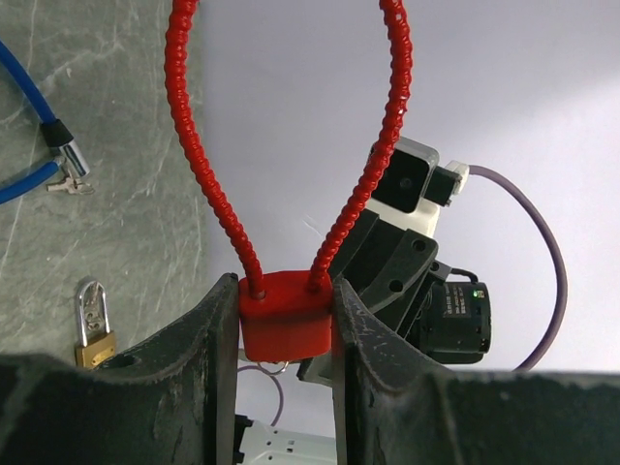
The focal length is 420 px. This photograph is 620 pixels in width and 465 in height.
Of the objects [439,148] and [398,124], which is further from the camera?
[439,148]

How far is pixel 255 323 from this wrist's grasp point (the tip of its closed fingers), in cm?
2.2

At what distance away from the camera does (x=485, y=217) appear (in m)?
0.771

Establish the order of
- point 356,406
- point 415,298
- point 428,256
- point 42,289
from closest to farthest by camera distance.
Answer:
point 356,406 → point 428,256 → point 415,298 → point 42,289

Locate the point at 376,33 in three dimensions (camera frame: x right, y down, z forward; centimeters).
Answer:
(12.3, -36.9, 77.6)

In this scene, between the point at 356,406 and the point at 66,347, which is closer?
the point at 356,406

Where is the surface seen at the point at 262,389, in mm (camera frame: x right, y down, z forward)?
(-102, 336, 889)

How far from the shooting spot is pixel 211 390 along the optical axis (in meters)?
0.091

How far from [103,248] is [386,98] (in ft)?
1.808

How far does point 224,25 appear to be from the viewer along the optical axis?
0.825m

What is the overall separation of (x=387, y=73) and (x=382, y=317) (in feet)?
2.124

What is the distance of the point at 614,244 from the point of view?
738 millimetres

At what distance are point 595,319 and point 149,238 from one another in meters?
0.781

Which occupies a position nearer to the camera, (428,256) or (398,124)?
(398,124)

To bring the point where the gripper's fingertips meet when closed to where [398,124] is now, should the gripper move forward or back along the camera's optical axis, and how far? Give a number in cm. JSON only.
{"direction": "back", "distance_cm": 4.0}

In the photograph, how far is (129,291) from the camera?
1.853 feet

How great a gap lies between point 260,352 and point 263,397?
817 millimetres

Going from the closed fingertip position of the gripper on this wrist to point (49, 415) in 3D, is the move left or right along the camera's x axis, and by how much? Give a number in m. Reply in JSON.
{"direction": "left", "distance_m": 0.019}

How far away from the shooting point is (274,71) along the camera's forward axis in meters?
0.815

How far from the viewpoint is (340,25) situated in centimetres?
78.6

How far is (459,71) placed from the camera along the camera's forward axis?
0.757m

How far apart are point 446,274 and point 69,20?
47.6 centimetres

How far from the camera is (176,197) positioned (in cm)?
69.3

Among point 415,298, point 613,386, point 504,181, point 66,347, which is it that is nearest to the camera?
point 613,386

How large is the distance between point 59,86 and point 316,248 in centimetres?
51.4

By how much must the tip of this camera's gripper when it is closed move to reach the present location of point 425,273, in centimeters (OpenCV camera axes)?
(7.6, 0.6, 10.1)

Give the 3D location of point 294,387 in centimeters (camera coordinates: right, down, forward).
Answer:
(-3.2, 32.4, 87.3)
